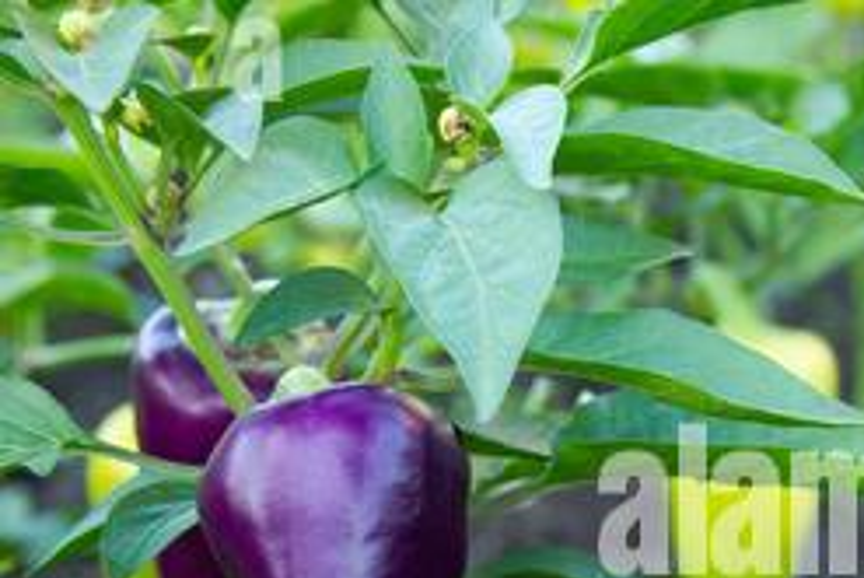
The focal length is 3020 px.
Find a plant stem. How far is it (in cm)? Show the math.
Position in the image: (152, 257)
Opposite edges: (61, 96), (243, 411)
Span in pixels = √((243 - 61)² + (411 - 96)²) = 364 px
Physical span ≈ 7.5 cm
Distance = focal length · physical span / span in pixels = 3020 · 7.5 / 364 = 62.2 cm
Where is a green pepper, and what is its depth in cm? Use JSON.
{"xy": [771, 506], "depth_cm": 82.3}
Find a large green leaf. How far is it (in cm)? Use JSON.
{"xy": [774, 443], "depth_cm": 62.4}
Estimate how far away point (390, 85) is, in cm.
59.4
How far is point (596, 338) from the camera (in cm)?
61.7
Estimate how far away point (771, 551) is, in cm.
82.7
